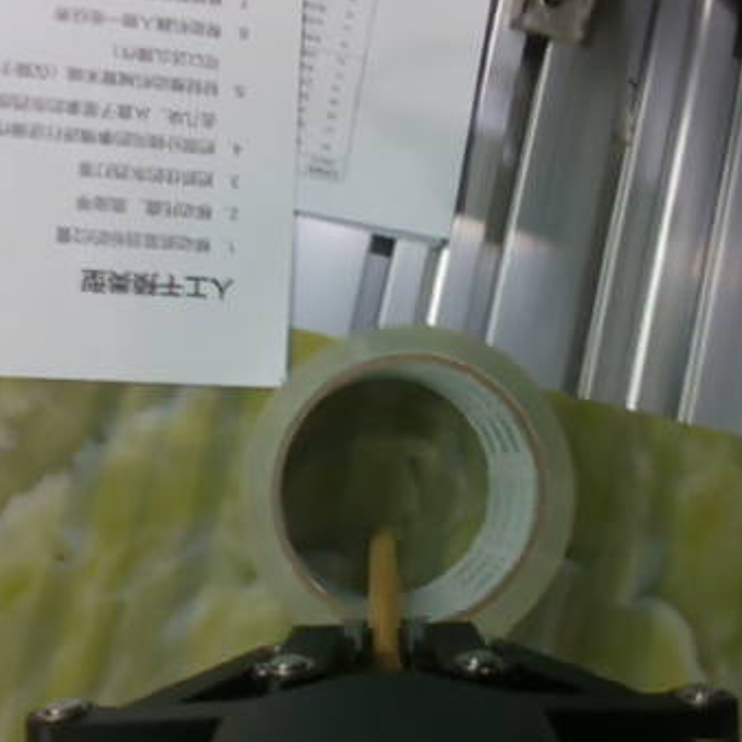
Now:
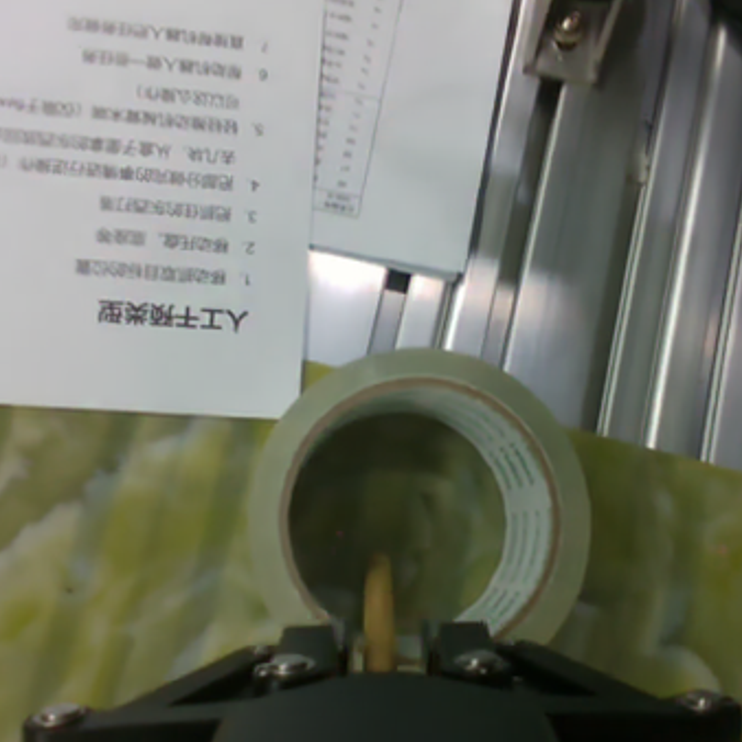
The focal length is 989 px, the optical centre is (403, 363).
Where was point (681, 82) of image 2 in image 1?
[667, 37]
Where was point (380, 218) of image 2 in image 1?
[365, 182]
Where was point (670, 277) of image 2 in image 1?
[653, 239]
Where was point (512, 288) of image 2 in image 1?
[497, 250]
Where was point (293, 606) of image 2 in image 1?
[286, 579]
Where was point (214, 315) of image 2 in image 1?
[198, 283]
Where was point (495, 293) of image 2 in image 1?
[480, 255]
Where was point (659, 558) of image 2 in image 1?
[638, 516]
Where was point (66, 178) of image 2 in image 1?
[43, 142]
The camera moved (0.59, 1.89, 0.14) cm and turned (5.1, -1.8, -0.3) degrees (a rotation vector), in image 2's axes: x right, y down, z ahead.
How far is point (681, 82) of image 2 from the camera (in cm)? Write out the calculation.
In image 1: (667, 37)
Lens distortion: small
Without the rotation = (667, 37) rotated by (-5.1, 1.8, 0.3) degrees = (695, 131)
Parallax in y = 131 - 82 = 49 px
Pixels from centre = 131 - 363 = -232 px
Depth = (focal length * move down - pixels from centre * move ahead) / parallax = (989 * 1.89 - (-232) * 0.14) / 49 = (1869.21 - (-32.48)) / 49 = 1901.69 / 49 = 38.8 cm
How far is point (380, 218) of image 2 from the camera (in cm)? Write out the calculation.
In image 1: (365, 182)
Lens distortion: small
Without the rotation = (365, 182) rotated by (-5.1, 1.8, 0.3) degrees = (397, 272)
Parallax in y = 272 - 218 = 54 px
Pixels from centre = 272 - 363 = -91 px
Depth = (focal length * move down - pixels from centre * move ahead) / parallax = (989 * 1.89 - (-91) * 0.14) / 54 = (1869.21 - (-12.74)) / 54 = 1881.95 / 54 = 34.9 cm
